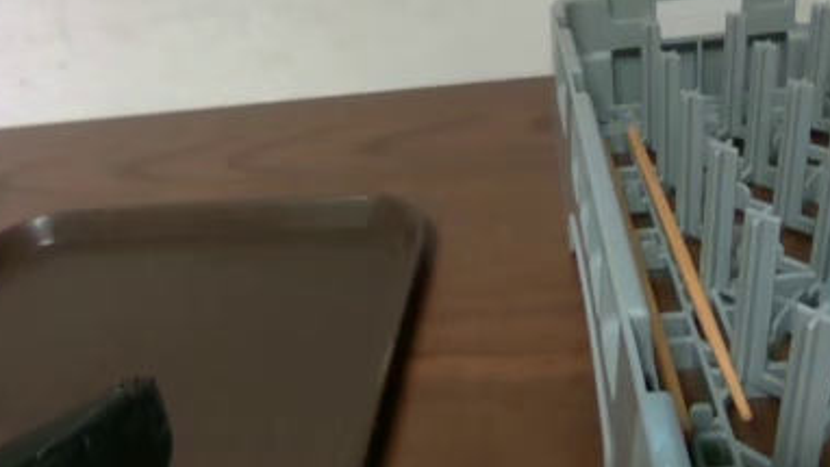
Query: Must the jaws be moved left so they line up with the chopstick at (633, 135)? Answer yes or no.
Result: no
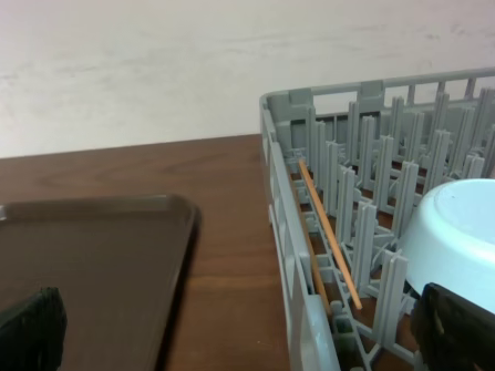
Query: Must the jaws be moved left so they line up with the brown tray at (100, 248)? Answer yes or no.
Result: yes
